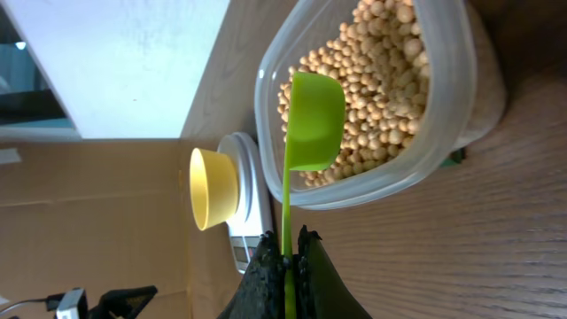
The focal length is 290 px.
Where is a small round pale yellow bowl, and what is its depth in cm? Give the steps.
Location: (213, 182)
Endpoints: (213, 151), (213, 225)
Size in pixels = 225 − 151 = 74 px
Actual size ≈ 10.1 cm
Depth = focal length × actual size ÷ size in pixels = 290 × 10.1 ÷ 74 = 39.6 cm
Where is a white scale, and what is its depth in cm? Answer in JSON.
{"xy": [249, 222], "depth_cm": 41.0}
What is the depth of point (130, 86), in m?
0.78
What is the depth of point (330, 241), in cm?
27.6
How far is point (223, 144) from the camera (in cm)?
45.7
